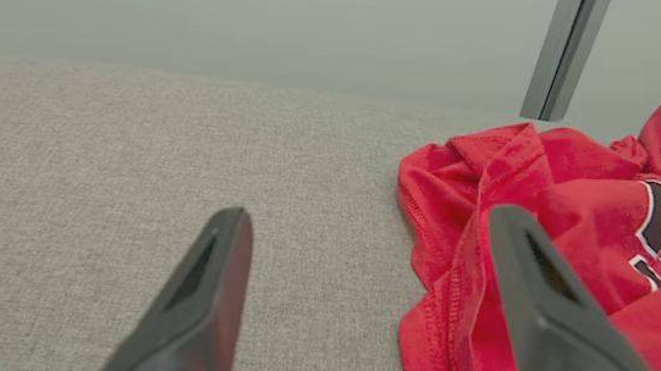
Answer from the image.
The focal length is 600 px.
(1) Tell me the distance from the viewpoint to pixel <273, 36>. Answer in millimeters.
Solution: 730 mm
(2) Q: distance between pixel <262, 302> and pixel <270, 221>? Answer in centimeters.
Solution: 6 cm
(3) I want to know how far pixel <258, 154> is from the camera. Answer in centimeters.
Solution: 36 cm
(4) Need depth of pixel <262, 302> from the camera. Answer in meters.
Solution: 0.25 m
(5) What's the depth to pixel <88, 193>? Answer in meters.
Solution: 0.31 m
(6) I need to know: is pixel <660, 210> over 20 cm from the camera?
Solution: yes
